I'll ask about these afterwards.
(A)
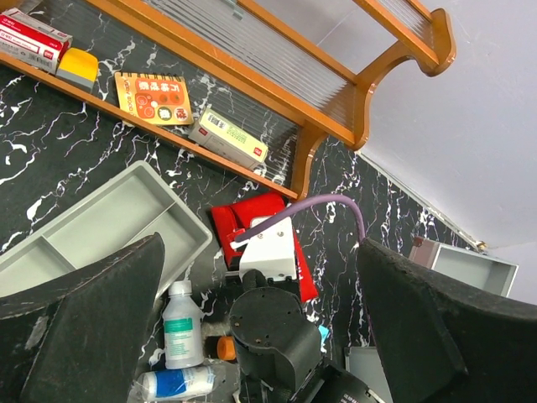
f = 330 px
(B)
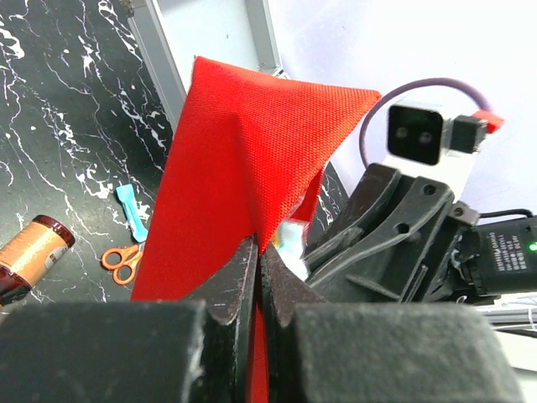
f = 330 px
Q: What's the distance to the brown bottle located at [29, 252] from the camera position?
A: 29.8 cm
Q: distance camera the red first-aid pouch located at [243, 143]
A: 15.0 cm
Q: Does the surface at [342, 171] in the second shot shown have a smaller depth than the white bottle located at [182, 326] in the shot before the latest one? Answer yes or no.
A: no
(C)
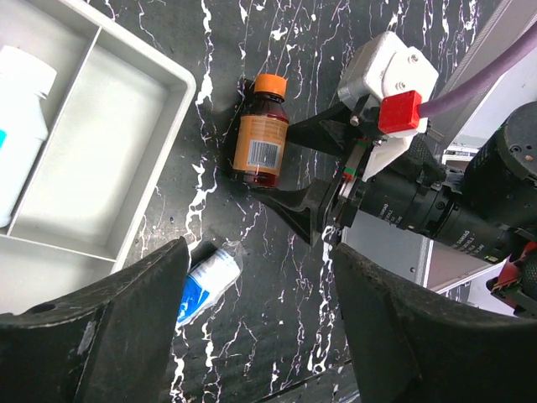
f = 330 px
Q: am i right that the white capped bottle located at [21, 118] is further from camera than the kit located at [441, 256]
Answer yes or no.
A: no
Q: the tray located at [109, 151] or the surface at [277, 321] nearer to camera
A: the tray located at [109, 151]
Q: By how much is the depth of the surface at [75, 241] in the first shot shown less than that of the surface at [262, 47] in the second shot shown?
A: 14.7 cm
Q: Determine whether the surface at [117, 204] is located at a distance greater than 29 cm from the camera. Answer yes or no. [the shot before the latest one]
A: yes
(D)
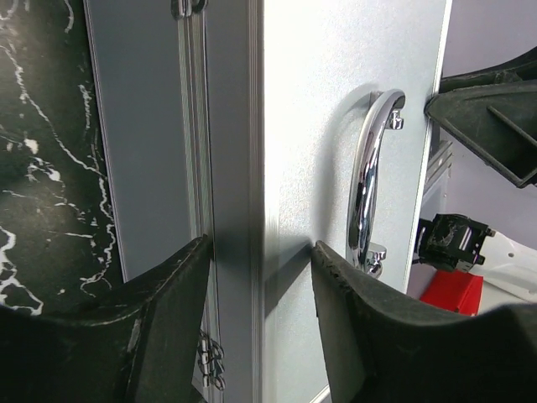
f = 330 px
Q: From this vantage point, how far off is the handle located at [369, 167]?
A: 14.6 cm
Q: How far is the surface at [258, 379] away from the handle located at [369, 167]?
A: 10.5 cm
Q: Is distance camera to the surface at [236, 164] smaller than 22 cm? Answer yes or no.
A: yes
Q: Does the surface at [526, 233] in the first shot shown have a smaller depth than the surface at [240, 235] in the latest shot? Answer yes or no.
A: no
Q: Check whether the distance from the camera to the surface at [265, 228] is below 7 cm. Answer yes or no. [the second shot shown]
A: no
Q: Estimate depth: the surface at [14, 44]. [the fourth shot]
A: 18.1 cm
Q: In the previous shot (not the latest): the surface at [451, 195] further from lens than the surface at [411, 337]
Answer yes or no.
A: yes
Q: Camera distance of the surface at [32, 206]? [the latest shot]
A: 20.5 cm
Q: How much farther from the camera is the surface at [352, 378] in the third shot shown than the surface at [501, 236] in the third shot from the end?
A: 28.0 cm
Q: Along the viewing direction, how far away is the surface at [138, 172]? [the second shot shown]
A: 44.5 cm
